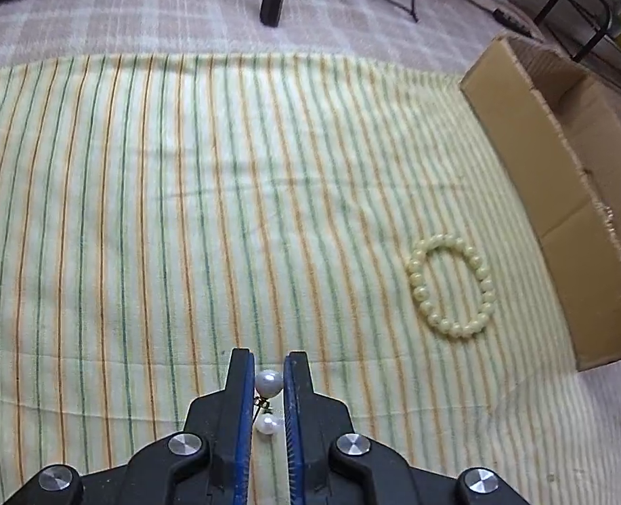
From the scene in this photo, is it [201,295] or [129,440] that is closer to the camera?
[129,440]

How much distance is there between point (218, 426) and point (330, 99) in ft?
0.726

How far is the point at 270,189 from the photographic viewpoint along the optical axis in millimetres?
209

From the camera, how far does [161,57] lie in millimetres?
221

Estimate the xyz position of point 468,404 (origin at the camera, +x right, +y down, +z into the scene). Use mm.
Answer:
(84, 78, 197)

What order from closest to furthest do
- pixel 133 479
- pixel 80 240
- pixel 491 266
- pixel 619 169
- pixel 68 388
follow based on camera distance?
pixel 133 479 < pixel 68 388 < pixel 80 240 < pixel 491 266 < pixel 619 169

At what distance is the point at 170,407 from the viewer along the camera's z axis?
14.9 cm

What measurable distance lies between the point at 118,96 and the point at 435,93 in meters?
0.236

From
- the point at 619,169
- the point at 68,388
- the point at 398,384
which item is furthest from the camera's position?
the point at 619,169

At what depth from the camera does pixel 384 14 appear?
347mm

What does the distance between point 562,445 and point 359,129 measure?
0.241 meters

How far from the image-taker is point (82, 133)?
0.604 ft

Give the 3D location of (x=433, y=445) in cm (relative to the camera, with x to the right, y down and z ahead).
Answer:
(6.1, 9.2, 18.2)

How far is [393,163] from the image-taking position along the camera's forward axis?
0.251 m

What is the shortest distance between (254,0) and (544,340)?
0.328m

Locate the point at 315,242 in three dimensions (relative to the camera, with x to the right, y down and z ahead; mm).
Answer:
(2, -5, 205)

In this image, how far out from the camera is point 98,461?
0.129 m

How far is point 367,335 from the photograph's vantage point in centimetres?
19.3

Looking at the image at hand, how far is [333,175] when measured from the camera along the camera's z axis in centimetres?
22.9

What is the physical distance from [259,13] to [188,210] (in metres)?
0.192

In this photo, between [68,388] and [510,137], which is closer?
[68,388]

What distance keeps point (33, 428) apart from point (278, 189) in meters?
0.160

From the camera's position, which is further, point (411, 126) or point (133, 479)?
point (411, 126)
